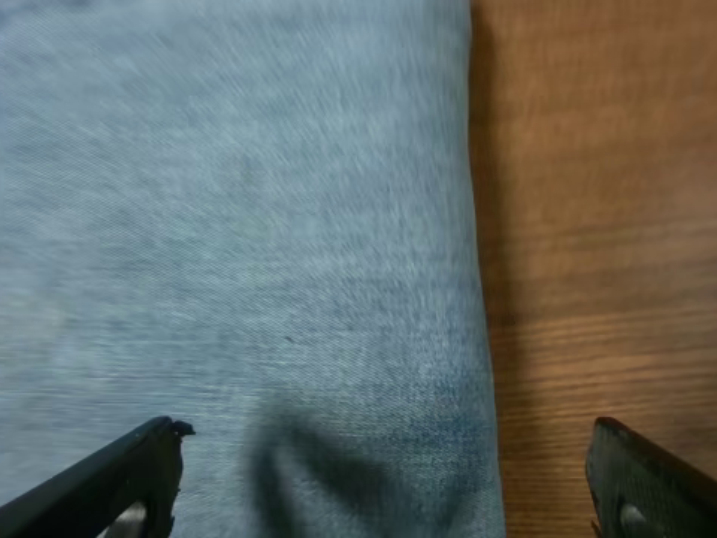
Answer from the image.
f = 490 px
Prompt: Find the distance between the surface at (211,274) and the surface at (411,162). I need it in mm.
Response: My estimate is 61 mm.

Prompt: Find the distance between the surface at (278,508) and the surface at (589,422). I need it in mm.
Response: My estimate is 96 mm.

Prompt: Find the distance between the surface at (683,422) and the surface at (296,446). I need it in mm.
Response: My estimate is 116 mm.

Prompt: What is the depth separation between the surface at (296,446) and the surface at (644,363), the farther of the two? I need it in mm.
Response: The surface at (644,363) is farther by 26 mm.

Prompt: the camera and the surface at (683,422) more than 300 mm apart?
Response: No.

Prompt: Estimate the camera's range to the surface at (211,274). I need it in mm.
Response: The camera is 133 mm from the surface at (211,274).

Prompt: Estimate depth: the surface at (278,508). I need it in mm.
Response: Depth: 116 mm.

Prompt: Need depth of the surface at (411,162) from the camera. I need it in mm.
Response: 129 mm from the camera.

